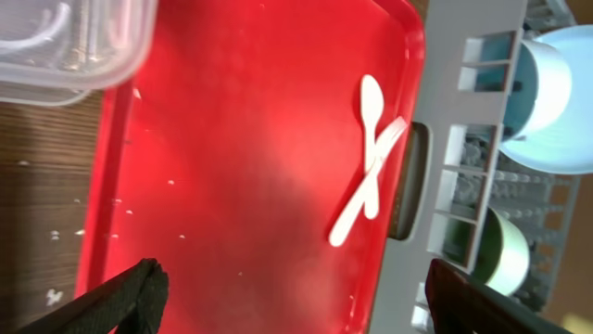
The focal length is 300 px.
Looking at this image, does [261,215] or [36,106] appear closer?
[36,106]

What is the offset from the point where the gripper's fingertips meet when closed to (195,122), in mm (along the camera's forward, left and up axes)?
(115, 71, 65)

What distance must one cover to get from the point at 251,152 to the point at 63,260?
139mm

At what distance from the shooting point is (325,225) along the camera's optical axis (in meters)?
0.310

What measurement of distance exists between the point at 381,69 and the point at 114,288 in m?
0.313

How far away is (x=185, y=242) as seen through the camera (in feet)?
0.724

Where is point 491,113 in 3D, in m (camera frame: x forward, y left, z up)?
(0.307, -0.200, 0.056)

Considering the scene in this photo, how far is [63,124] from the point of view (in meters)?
0.168

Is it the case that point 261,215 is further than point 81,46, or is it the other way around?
point 261,215

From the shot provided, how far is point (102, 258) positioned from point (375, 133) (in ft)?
0.893

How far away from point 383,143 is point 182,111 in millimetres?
216

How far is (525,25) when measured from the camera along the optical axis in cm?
40.7

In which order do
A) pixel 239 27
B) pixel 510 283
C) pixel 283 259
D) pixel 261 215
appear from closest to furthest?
pixel 239 27, pixel 261 215, pixel 283 259, pixel 510 283

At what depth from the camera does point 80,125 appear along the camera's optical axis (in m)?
0.172

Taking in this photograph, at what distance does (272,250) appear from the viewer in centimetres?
27.3

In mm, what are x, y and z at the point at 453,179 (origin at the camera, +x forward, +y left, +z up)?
(339, -177, -13)

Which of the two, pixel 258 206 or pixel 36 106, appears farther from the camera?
pixel 258 206

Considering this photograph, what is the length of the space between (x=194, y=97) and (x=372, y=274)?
0.931 feet

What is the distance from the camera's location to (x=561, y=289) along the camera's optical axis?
695 mm

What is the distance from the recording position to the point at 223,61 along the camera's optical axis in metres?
0.216

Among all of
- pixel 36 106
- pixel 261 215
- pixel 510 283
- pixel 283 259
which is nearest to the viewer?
pixel 36 106

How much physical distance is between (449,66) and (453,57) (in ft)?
0.035

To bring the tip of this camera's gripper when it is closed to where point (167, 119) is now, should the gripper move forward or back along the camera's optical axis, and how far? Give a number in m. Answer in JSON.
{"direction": "forward", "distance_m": 0.104}

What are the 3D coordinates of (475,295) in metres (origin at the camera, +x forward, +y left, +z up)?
(0.070, -0.042, -0.030)

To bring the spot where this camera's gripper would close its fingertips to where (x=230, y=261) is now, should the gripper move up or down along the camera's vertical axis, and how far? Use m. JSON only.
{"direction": "down", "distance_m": 0.043}

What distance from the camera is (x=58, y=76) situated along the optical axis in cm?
8.5

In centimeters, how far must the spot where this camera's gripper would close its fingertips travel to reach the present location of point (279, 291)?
21.0
